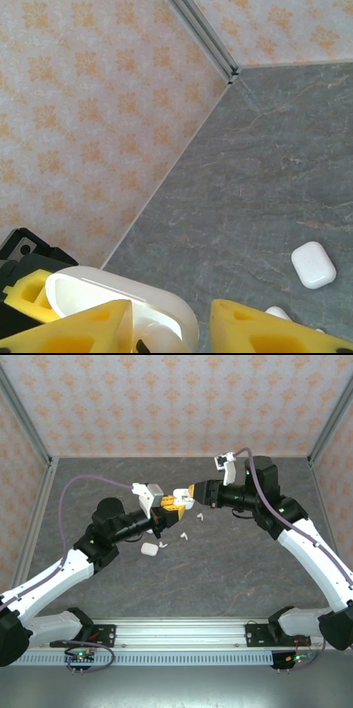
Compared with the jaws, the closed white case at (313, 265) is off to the right.
